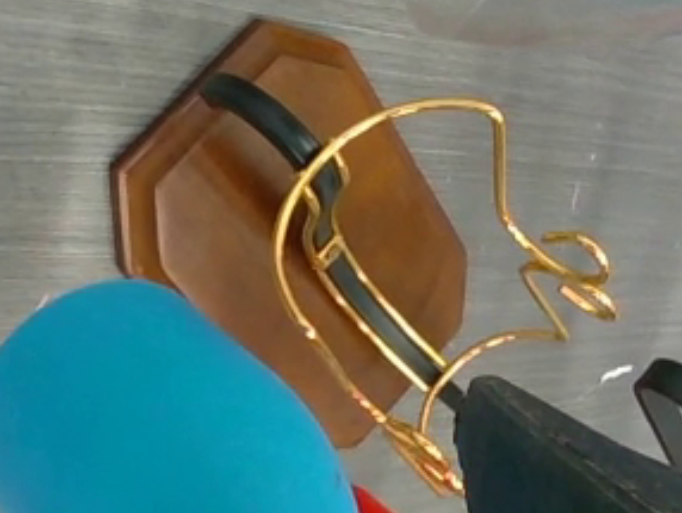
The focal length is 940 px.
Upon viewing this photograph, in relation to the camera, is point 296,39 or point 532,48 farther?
point 532,48

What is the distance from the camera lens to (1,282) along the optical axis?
0.35 meters

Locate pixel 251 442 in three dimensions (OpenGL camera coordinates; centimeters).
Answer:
(-2.1, -4.2, -21.1)

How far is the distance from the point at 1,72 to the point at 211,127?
88 mm

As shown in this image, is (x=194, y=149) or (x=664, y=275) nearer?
(x=194, y=149)

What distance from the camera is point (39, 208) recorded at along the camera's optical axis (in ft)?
1.16

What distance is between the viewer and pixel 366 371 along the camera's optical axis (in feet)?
1.54

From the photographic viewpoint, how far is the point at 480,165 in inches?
19.89

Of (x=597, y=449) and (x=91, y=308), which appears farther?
(x=91, y=308)

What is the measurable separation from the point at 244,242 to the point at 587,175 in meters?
0.25

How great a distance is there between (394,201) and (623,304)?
0.804ft

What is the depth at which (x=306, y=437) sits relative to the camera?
0.721 feet

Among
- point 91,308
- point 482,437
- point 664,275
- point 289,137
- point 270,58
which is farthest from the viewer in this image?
point 664,275

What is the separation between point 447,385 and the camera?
46.8 centimetres

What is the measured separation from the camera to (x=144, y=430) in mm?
210

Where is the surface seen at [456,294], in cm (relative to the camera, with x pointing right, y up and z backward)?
(5.9, -2.0, -50.6)

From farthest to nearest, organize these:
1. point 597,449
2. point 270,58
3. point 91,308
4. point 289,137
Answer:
point 270,58, point 289,137, point 91,308, point 597,449

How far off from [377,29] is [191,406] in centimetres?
26.4

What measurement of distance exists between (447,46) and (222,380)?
284mm

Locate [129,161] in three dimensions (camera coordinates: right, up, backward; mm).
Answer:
(-85, 38, -367)

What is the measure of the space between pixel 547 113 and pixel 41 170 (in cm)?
28.9

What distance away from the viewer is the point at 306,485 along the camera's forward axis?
0.680 ft

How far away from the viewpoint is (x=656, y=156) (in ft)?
1.98
